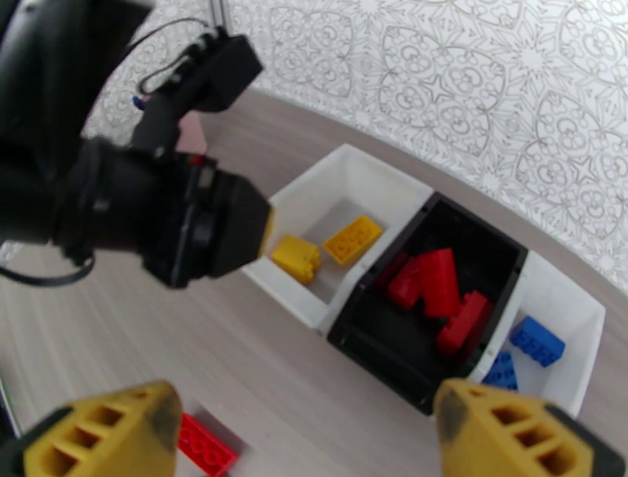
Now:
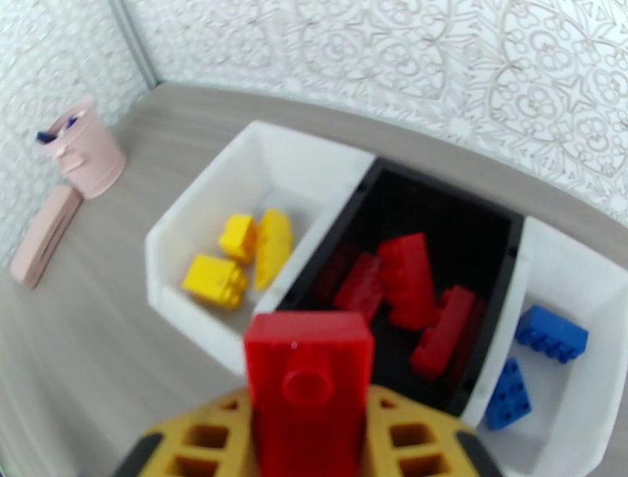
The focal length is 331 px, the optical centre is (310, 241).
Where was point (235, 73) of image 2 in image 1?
[313, 95]
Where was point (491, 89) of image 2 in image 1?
[520, 156]
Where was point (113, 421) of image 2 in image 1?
[169, 362]
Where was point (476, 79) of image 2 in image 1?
[510, 146]
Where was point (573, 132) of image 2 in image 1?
[577, 199]
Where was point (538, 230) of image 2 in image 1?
[536, 261]
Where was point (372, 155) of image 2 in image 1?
[431, 188]
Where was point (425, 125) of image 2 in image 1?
[463, 174]
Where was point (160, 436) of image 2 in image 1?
on the gripper
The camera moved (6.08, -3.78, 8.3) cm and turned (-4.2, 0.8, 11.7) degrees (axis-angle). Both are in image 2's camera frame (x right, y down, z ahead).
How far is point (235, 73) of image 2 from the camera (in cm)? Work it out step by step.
In image 1: (313, 95)
Lens distortion: too large to triangulate
Estimated depth ≈ 47.7 cm
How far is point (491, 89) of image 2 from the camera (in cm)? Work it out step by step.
In image 1: (520, 156)
Lens distortion: too large to triangulate
Estimated depth ≈ 28.4 cm
